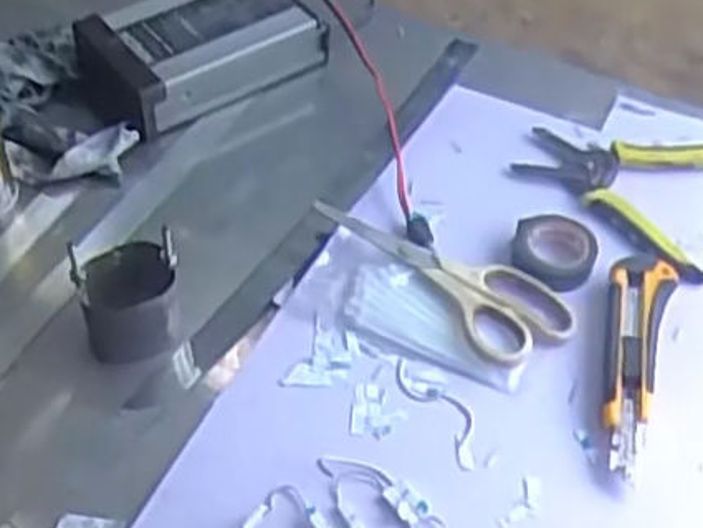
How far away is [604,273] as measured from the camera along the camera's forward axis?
0.717m

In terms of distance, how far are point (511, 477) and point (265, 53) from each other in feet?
1.396

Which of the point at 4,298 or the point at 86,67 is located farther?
the point at 86,67

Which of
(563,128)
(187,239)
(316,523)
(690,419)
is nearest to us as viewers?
(316,523)

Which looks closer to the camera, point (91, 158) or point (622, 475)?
point (622, 475)

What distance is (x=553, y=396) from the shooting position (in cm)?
65.1

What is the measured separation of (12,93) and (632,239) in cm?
50.8

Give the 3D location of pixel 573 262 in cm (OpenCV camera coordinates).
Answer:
(15.2, -0.1, 72.5)

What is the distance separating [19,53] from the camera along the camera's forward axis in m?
0.868

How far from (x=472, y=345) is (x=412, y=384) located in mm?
47

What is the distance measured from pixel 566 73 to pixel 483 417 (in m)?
0.376

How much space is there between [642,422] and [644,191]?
0.216 m

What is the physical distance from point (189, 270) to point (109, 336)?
0.079m

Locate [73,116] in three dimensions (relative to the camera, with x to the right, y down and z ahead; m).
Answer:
(-0.236, -0.125, 0.878)

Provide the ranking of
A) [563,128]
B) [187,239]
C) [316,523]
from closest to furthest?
1. [316,523]
2. [187,239]
3. [563,128]

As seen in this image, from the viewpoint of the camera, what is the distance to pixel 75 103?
0.876 metres

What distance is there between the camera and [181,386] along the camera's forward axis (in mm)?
709

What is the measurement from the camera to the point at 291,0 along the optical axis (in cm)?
90.0

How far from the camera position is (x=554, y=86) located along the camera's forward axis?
903mm

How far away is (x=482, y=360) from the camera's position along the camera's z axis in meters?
0.671

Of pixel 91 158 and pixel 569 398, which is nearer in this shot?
pixel 569 398

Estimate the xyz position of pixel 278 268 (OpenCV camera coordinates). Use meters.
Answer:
(-0.051, 0.003, 0.728)

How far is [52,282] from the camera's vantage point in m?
0.815
